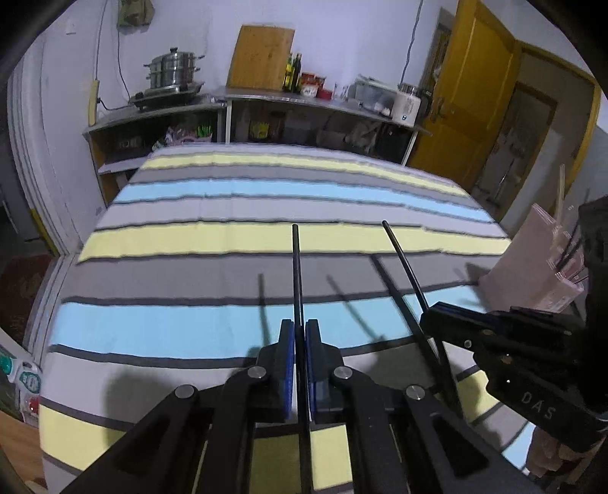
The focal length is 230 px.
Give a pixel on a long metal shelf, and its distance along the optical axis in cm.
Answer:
(268, 94), 88.3 cm

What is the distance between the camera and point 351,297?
0.206 metres

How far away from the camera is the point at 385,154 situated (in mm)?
1412

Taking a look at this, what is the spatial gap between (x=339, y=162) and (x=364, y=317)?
33.0 centimetres

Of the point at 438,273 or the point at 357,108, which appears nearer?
the point at 438,273

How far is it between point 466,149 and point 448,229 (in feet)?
5.181

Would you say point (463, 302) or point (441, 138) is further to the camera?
point (441, 138)

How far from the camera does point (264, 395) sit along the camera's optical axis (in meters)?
0.071

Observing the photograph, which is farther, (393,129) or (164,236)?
(393,129)

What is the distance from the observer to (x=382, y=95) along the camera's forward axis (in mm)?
1043

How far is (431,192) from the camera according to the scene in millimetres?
425

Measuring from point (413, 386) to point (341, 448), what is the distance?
0.317 ft

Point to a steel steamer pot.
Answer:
[173, 70]

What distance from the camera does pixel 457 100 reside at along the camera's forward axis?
948 mm

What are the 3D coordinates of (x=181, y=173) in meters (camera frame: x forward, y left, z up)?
(0.304, 0.183, 0.141)

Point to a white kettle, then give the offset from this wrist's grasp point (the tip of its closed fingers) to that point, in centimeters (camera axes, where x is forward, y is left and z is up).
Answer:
(409, 105), offset (78.2, -56.6, 87.6)

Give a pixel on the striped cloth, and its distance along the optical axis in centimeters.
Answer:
(236,213), 25.6 centimeters

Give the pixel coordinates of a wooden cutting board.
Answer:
[262,57]

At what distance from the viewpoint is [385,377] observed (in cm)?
15.9

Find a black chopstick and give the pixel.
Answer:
[297,274]

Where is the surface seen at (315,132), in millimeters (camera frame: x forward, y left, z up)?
(1284, -90, 832)

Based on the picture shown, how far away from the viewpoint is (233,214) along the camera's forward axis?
10.00 inches

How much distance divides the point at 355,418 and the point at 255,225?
0.221 m
